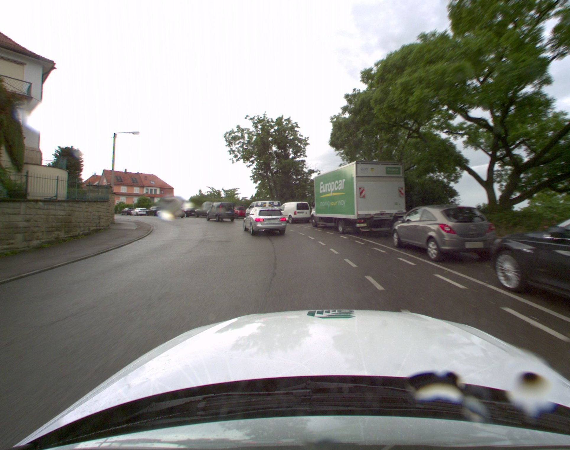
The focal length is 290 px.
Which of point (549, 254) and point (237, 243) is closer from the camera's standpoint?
point (549, 254)

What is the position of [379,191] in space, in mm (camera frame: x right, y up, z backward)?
(4336, 1472, -12455)

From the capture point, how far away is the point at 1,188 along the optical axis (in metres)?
11.7

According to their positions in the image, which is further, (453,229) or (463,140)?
(463,140)

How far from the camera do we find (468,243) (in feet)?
20.4

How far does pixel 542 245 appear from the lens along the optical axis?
144 inches

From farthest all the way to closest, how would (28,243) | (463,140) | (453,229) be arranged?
(463,140), (28,243), (453,229)

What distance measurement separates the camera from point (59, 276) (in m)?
8.07

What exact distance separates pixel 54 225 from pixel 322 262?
11672mm

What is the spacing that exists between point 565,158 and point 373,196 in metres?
8.06

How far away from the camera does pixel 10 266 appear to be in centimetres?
921

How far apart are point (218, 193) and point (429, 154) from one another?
41909 mm

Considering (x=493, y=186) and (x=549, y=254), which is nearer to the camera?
(x=549, y=254)

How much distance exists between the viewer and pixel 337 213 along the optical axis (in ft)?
47.9

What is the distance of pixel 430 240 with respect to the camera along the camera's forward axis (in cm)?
730

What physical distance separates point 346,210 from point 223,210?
16.6 meters

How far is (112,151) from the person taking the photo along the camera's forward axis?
28.3 meters

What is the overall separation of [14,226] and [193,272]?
7759 mm

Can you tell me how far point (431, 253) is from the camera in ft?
24.1

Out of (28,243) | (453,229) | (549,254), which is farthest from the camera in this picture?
(28,243)

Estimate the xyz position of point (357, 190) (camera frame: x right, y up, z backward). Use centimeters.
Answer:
(329, 151, -1230)

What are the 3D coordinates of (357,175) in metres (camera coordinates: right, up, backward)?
(3.28, 2.16, -12.25)

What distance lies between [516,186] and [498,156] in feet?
5.70
